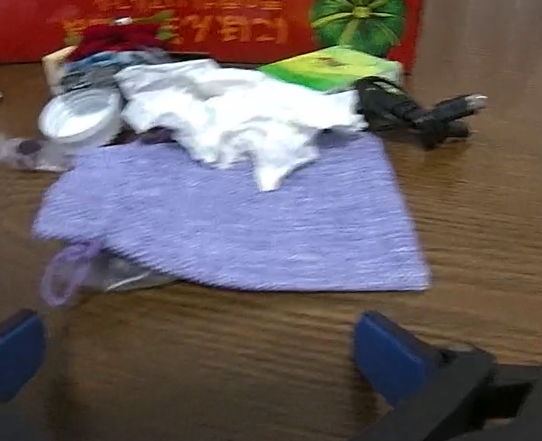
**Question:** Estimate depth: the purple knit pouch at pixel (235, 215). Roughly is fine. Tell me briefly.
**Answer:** It's about 20 cm away.

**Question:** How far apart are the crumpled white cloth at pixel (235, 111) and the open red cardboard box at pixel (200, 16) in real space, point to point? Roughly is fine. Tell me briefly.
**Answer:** 12 cm

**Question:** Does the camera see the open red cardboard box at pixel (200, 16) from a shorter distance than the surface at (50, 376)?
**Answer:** no

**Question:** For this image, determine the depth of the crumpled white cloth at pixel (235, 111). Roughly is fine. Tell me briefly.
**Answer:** I'd say 22 cm.

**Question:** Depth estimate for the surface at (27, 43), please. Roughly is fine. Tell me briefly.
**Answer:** It's about 33 cm away.

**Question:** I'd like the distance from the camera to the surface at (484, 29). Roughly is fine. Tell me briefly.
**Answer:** Estimated at 39 cm.

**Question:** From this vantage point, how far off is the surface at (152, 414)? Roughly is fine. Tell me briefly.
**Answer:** The surface at (152, 414) sits about 14 cm away.

